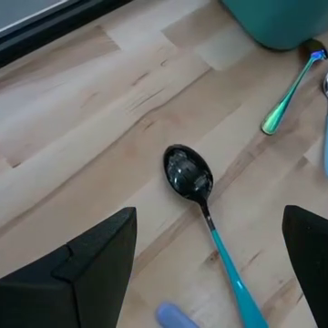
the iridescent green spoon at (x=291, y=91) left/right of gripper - Right
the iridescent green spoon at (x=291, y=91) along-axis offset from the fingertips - 25.5 centimetres
